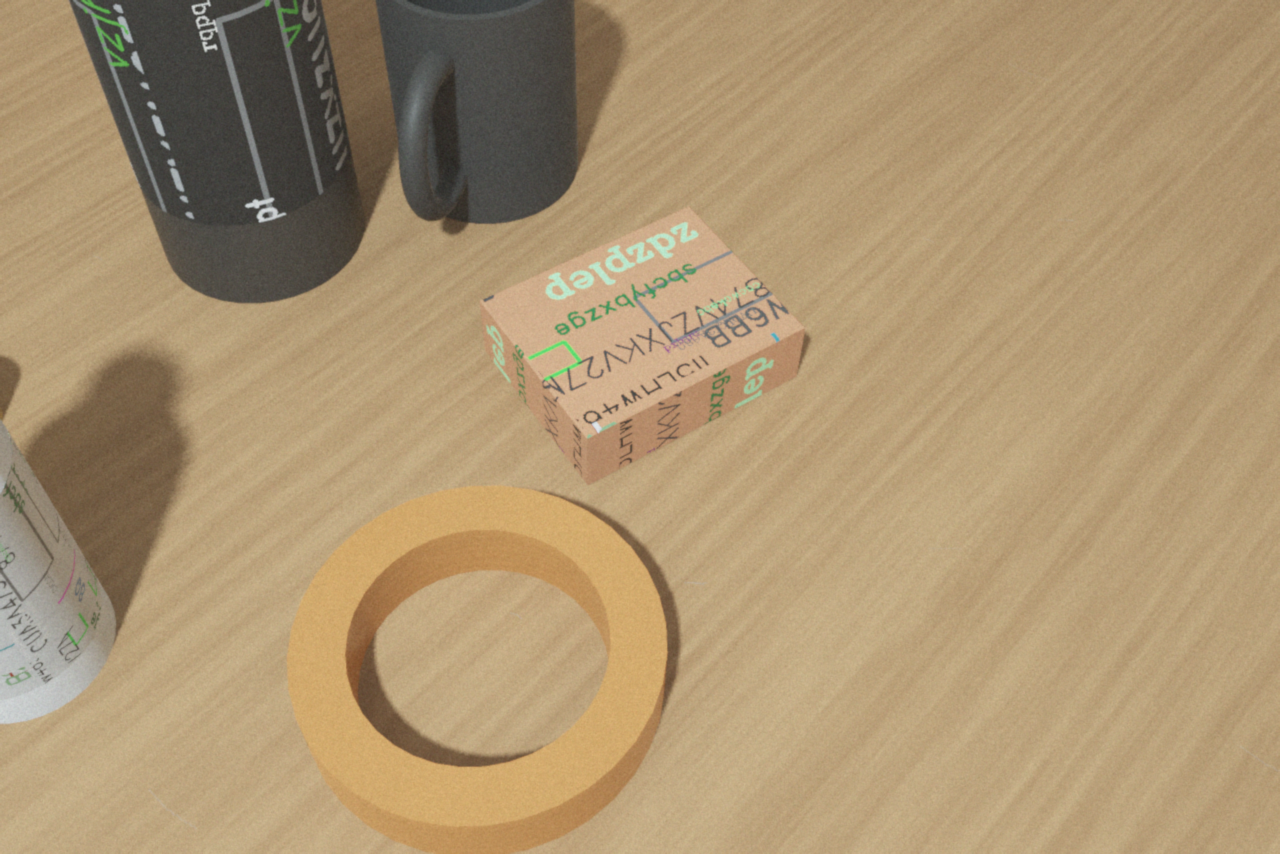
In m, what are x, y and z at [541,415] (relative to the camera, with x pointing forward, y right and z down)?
(0.452, -0.034, -0.004)

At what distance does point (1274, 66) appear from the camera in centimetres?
58.5

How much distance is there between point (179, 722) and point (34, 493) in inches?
3.29

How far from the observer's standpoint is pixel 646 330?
44.8 cm

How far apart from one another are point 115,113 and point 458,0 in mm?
142

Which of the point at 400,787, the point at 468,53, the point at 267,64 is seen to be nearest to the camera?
the point at 400,787

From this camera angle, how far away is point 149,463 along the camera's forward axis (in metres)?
0.445

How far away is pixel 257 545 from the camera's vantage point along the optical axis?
42.7cm

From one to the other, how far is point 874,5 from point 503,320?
26.9 cm

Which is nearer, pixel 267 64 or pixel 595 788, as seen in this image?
pixel 595 788

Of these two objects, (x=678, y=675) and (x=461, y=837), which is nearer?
(x=461, y=837)

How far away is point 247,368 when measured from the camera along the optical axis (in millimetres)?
470

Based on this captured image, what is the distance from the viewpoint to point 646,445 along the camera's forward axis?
446 mm

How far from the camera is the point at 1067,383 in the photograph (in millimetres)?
474

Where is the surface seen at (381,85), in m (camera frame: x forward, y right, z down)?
(0.565, -0.110, -0.146)

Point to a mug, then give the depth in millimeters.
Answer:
(482, 105), 470 millimeters

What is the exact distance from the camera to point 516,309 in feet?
1.484

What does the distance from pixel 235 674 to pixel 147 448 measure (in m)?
0.095
